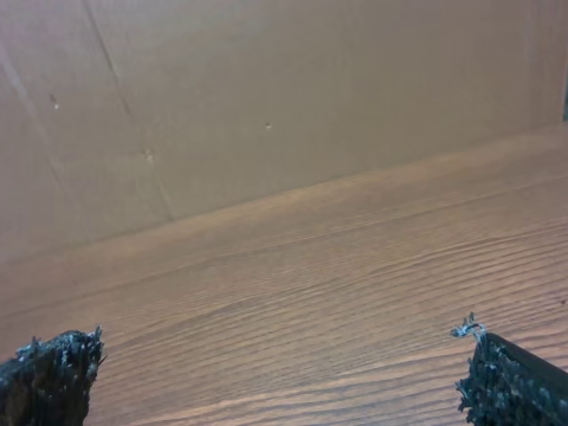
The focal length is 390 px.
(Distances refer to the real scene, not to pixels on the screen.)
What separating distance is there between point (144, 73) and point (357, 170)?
1.162 feet

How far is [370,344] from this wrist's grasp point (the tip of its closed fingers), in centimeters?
24.3

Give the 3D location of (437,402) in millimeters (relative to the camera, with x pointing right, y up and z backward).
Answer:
(104, -129, -258)

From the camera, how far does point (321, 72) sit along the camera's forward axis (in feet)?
1.84

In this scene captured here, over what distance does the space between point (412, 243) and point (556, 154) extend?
27.9 cm

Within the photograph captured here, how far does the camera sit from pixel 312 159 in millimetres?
616

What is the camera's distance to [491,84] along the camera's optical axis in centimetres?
58.3

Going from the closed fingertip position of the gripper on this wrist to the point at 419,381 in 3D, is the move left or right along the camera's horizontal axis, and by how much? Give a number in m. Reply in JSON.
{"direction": "right", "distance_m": 0.097}

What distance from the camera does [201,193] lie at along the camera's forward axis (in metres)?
0.63

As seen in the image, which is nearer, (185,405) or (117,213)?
(185,405)

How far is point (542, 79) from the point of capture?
1.915ft

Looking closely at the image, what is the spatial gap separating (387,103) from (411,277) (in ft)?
1.03

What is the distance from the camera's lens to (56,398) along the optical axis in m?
0.08

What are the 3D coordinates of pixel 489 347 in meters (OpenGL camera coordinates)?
(0.048, -0.031, -0.089)

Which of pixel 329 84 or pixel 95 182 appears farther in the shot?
pixel 95 182

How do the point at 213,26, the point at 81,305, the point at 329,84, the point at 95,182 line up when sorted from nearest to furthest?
the point at 81,305 < the point at 213,26 < the point at 329,84 < the point at 95,182

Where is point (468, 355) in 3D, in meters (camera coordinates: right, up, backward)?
(0.137, -0.107, -0.284)

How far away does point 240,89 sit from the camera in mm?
564

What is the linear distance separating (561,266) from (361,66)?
1.210 feet

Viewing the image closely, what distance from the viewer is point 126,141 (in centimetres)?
58.7

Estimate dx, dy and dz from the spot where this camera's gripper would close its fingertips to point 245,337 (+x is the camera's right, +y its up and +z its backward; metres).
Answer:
(-0.036, -0.082, -0.263)

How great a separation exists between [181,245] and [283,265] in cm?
18.4

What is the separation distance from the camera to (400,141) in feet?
2.01

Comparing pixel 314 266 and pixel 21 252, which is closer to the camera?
pixel 314 266

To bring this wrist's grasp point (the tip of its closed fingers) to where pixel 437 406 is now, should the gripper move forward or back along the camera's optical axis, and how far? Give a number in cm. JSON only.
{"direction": "forward", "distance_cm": 16.1}

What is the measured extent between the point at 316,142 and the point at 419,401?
0.42 m

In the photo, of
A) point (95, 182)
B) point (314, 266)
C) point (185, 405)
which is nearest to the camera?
point (185, 405)
